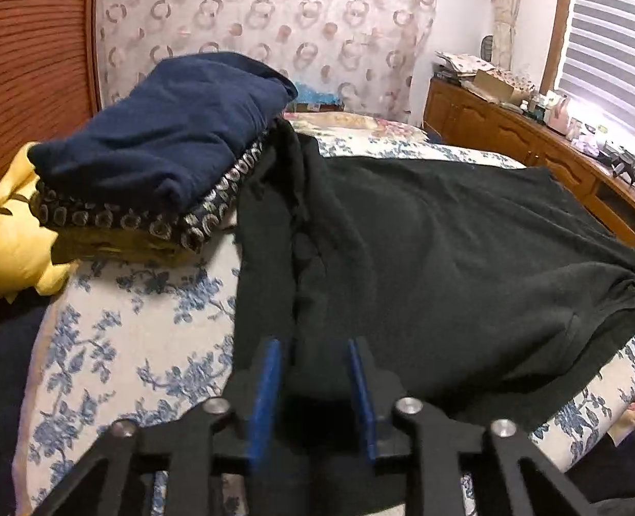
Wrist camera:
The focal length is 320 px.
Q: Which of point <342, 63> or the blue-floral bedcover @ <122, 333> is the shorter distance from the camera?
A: the blue-floral bedcover @ <122, 333>
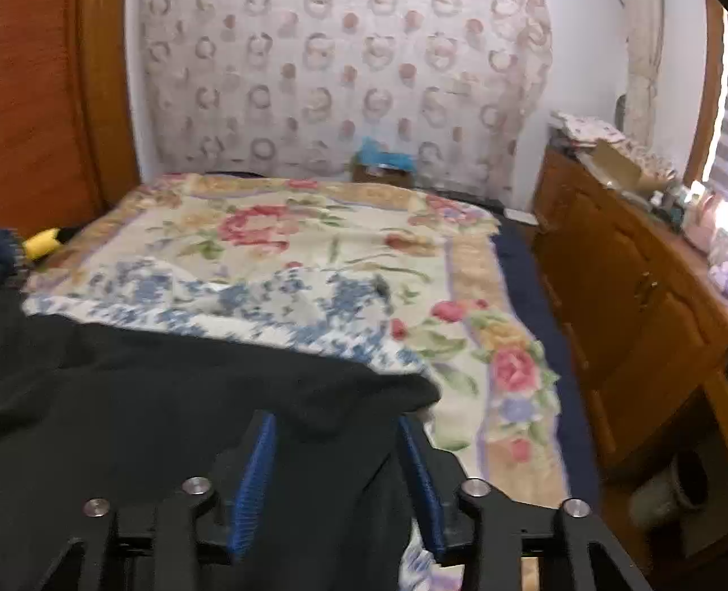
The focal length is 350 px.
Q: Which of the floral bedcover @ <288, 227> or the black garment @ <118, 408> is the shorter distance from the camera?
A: the black garment
